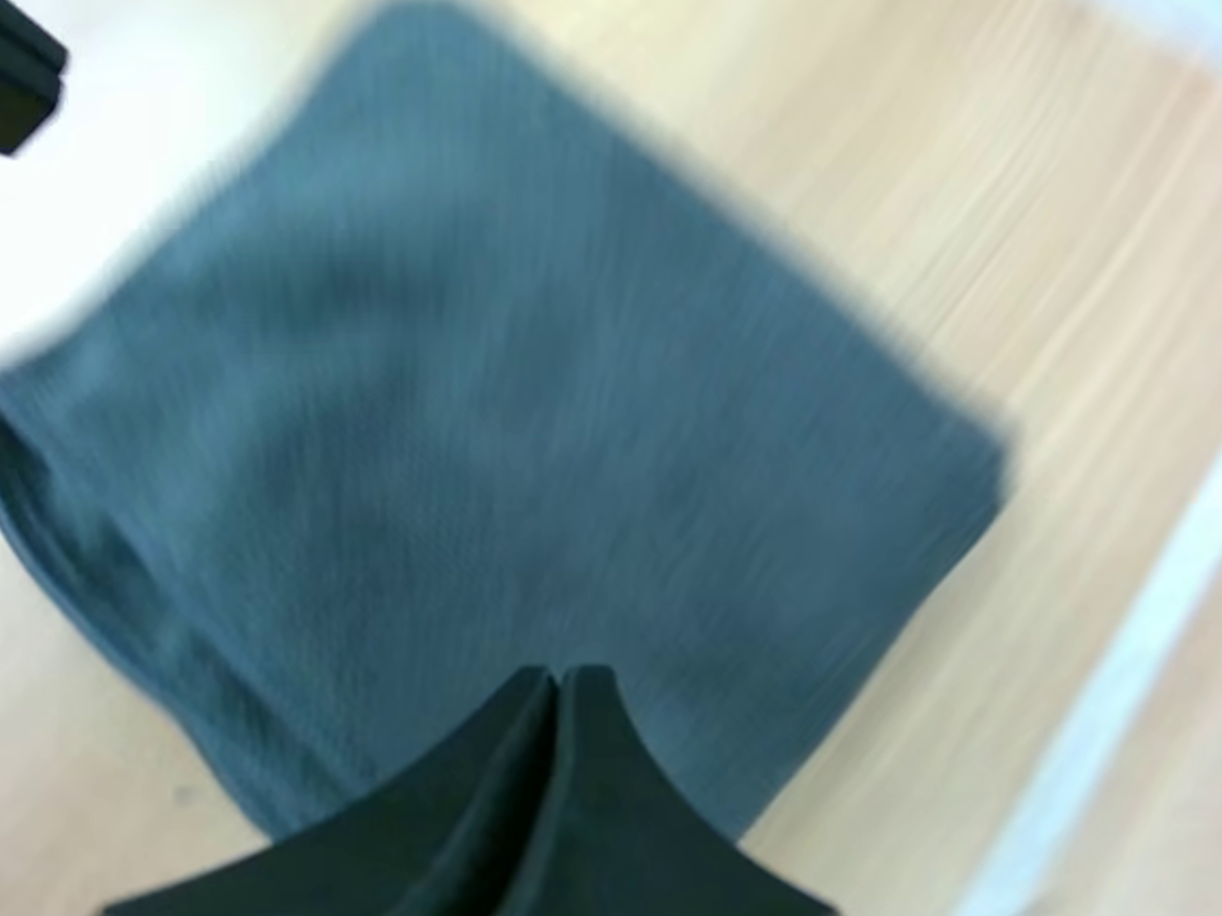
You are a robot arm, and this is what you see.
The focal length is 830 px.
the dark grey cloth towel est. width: 178 millimetres
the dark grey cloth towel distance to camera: 186 millimetres
